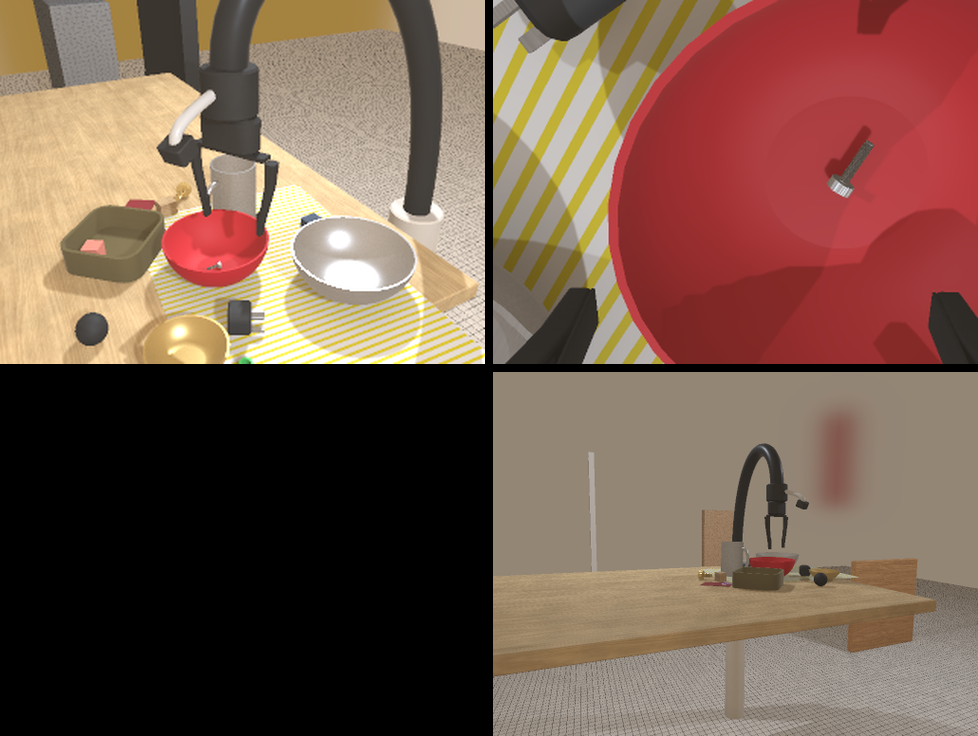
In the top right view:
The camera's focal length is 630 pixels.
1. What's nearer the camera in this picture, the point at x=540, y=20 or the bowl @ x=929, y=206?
the point at x=540, y=20
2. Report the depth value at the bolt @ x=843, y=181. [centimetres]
23.5 centimetres
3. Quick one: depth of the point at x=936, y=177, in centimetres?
23.8 centimetres
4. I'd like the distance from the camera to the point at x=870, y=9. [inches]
7.7 inches
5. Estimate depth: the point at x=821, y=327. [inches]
9.7 inches
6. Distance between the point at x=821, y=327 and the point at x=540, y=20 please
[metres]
0.151 metres
